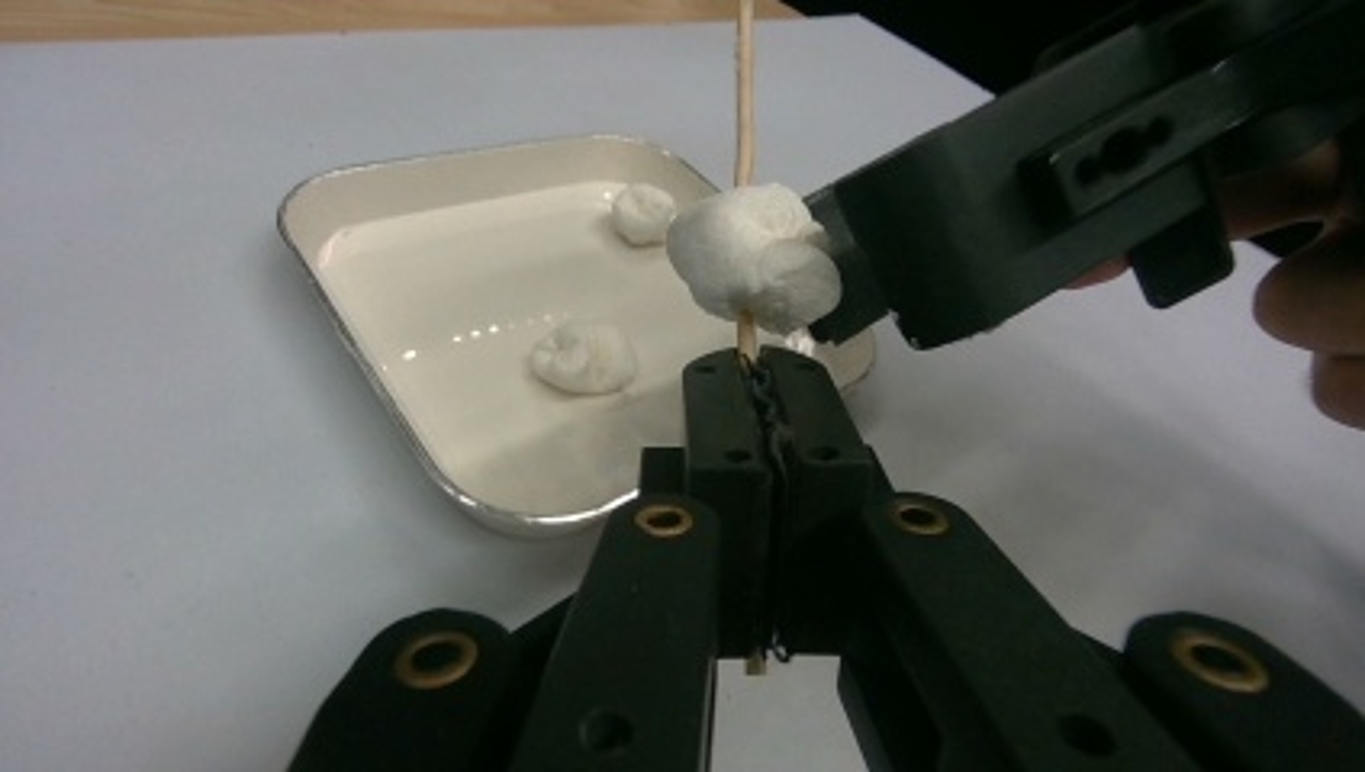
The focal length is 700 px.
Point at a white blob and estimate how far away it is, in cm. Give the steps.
Position in the image: (581, 355)
Edge pixels: (532, 357), (632, 357)
Size in the image = 632 - 532 = 100 px
True size ~ 2.9 cm
Depth = focal length * true size / size in the image = 700 * 2.9 / 100 = 20.3 cm
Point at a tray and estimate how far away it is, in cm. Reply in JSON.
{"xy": [461, 249], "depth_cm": 23.9}
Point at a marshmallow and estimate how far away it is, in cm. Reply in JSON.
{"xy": [751, 262], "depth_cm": 10.2}
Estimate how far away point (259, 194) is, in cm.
23.7
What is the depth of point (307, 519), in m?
0.162
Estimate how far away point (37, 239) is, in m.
0.201
